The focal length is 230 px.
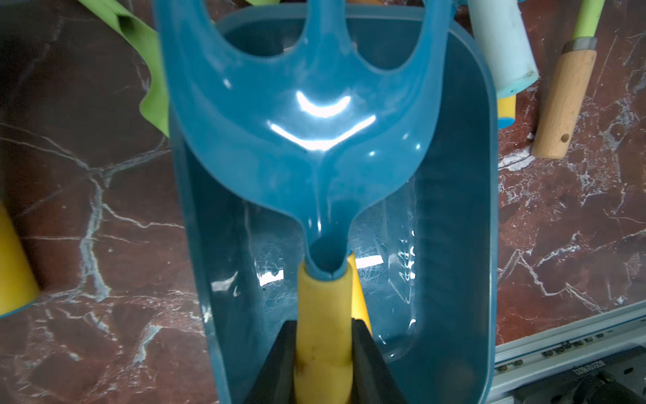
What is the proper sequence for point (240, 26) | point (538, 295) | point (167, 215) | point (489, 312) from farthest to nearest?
point (538, 295), point (167, 215), point (489, 312), point (240, 26)

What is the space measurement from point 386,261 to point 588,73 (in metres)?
0.219

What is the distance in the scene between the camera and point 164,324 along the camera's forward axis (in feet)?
0.546

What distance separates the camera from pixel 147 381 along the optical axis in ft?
0.554

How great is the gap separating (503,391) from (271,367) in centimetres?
31.8

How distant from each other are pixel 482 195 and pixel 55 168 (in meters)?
0.262

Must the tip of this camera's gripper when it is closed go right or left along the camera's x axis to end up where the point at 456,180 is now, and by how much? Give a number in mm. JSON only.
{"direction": "right", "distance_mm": 86}

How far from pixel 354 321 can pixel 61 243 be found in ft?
0.632

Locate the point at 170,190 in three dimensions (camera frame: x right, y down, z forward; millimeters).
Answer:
(-105, -7, 156)

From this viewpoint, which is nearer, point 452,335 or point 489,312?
point 489,312

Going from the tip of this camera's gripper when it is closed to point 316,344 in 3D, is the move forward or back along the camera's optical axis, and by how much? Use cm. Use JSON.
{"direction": "back", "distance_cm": 3.0}

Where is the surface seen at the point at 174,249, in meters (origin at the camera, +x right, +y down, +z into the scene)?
(-0.106, 0.032, 0.162)

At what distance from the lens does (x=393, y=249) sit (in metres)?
0.192

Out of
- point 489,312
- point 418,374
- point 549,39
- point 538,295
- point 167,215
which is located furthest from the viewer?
point 538,295

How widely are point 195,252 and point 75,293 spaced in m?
0.125

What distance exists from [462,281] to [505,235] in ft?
0.380

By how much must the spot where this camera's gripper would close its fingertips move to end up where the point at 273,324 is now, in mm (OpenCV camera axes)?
(-39, 40, 83)

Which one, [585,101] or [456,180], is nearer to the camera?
[456,180]

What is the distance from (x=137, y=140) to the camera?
149 mm

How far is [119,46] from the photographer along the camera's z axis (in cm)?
14.1

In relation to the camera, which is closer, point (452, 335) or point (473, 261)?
point (473, 261)

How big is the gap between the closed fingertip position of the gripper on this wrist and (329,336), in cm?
3.3

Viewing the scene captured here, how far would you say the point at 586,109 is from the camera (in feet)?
0.739

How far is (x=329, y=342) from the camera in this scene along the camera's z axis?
65 millimetres

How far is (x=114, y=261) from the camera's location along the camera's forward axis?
155mm

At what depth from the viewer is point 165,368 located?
170 millimetres

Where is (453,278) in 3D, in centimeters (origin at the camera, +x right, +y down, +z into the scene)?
(9.0, 5.0, 15.6)
